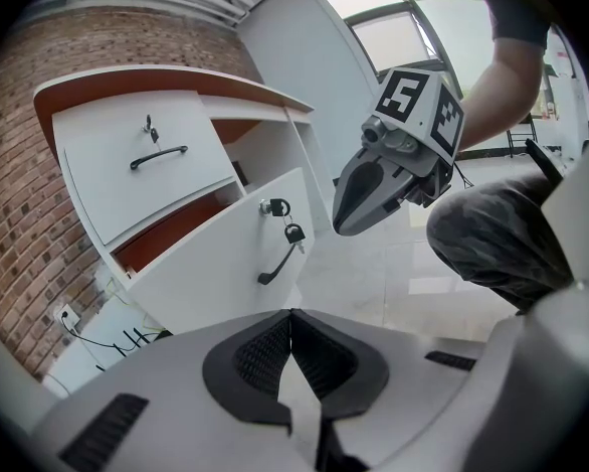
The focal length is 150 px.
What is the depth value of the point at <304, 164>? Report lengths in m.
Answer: 0.770
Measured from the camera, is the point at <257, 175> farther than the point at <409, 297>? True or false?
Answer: true
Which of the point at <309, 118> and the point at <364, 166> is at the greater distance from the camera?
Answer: point at <309, 118>
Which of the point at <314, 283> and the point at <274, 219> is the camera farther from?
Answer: point at <314, 283>
